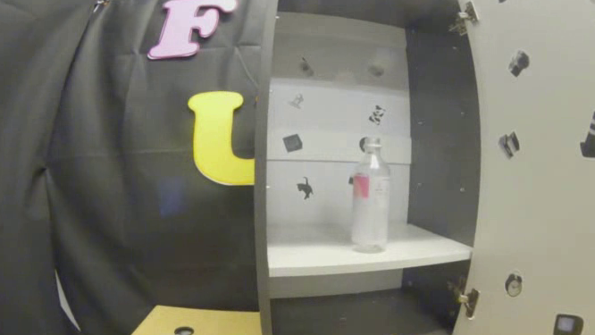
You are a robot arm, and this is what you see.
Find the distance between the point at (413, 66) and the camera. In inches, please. 26.8
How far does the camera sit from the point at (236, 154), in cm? 82.9
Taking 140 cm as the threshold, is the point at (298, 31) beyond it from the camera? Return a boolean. false
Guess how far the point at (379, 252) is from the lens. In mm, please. 442
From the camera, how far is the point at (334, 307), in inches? 23.0
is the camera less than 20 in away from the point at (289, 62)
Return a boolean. false
